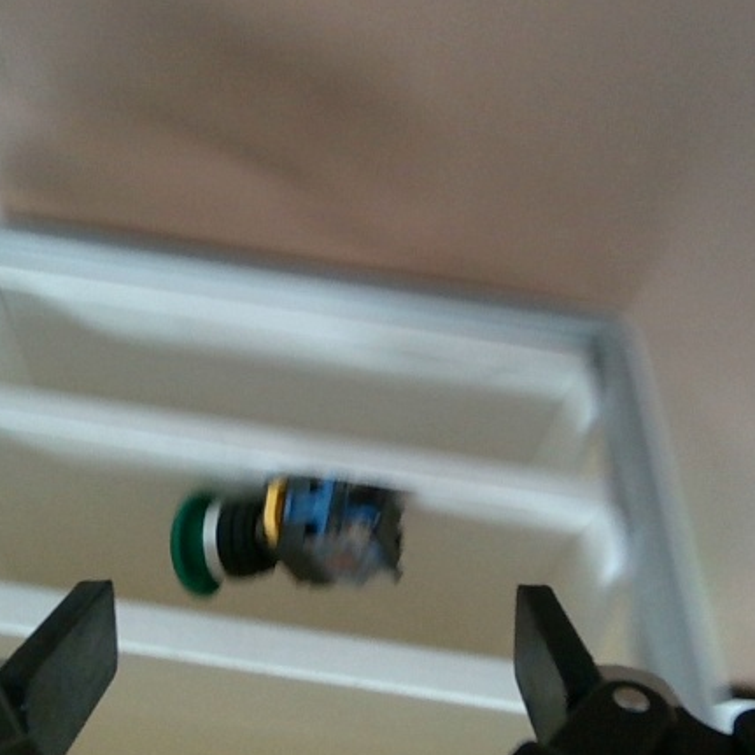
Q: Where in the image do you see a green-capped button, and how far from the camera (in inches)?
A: 291,533, 8.9 in
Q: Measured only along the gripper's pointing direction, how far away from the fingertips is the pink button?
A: no pink button in this image
